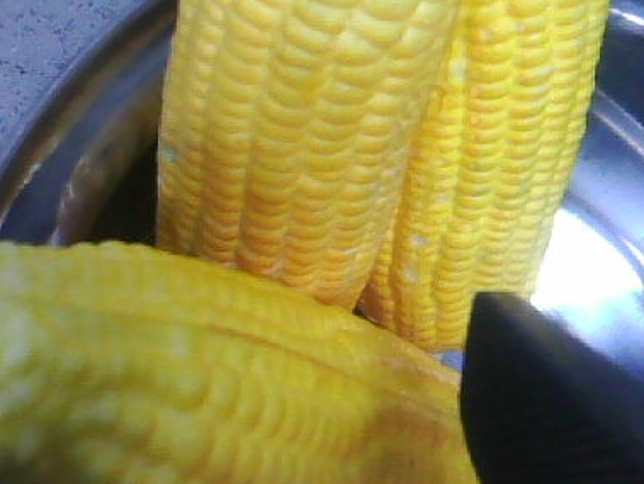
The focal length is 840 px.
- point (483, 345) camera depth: 12.3cm
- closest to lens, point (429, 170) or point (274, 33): point (274, 33)
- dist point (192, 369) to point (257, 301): 2.1cm
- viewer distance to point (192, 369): 10.8cm
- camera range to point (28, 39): 30.2cm
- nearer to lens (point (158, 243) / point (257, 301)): point (257, 301)
